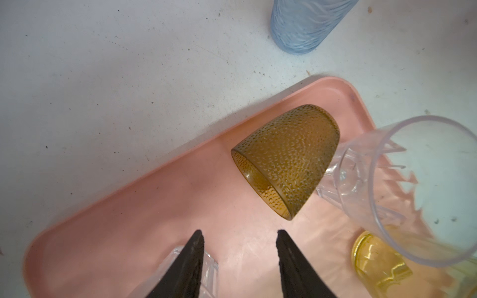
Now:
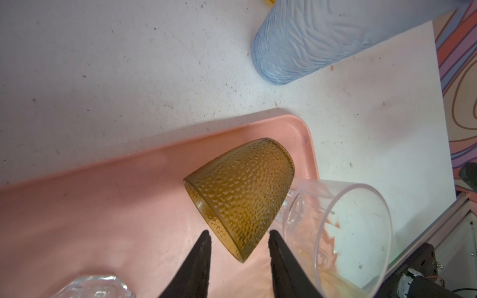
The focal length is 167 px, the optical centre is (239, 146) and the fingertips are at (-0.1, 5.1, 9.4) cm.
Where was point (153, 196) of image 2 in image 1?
[214, 181]
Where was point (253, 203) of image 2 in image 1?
[298, 162]
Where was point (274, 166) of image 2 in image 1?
[312, 125]
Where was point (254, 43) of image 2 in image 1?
[271, 23]
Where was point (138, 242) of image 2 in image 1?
[211, 219]
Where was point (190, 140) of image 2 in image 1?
[233, 128]
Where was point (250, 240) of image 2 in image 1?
[299, 197]
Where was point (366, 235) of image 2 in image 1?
[456, 181]
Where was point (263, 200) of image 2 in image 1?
[308, 158]
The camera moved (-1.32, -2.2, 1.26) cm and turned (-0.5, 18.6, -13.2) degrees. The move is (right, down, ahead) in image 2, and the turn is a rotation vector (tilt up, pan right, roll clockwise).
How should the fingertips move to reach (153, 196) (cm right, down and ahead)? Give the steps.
Same point in image 1: (214, 181)
Lens distortion: small
Corrected for the turn = (214, 181) rotated by (0.5, -18.6, 13.2) degrees = (146, 169)
Parallax in y = 169 − 196 = -27 px
Pixels from centre = 169 − 146 = 23 px
Depth = (focal length × move down − pixels from centre × move ahead) ÷ parallax = (167 × (-2.2) − 23 × 1.26) ÷ (-27) = (-367.4 − 28.98) ÷ (-27) = -396.38 ÷ (-27) = 14.7 cm
Right of the camera ≈ -7.6 cm
Down from the camera ≈ 4.1 cm
Offset = (right, down, depth) − fingertips = (-7.6, 4.1, 14.7) − (-0.1, 5.1, 9.4) = (-7.5, -1.0, 5.3) cm
Between the fingers? no
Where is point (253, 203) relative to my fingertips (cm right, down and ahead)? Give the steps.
Same point in image 1: (298, 162)
Lens distortion: small
Corrected for the turn = (298, 162) rotated by (0.5, -18.6, 13.2) degrees = (237, 166)
Parallax in y = 166 − 203 = -37 px
Pixels from centre = 166 − 146 = 20 px
Depth = (focal length × move down − pixels from centre × move ahead) ÷ parallax = (167 × (-2.2) − 20 × 1.26) ÷ (-37) = (-367.4 − 25.2) ÷ (-37) = -392.6 ÷ (-37) = 10.6 cm
Right of the camera ≈ 0.8 cm
Down from the camera ≈ 3.4 cm
Offset = (right, down, depth) − fingertips = (0.8, 3.4, 10.6) − (-0.1, 5.1, 9.4) = (0.9, -1.7, 1.2) cm
Between the fingers? no
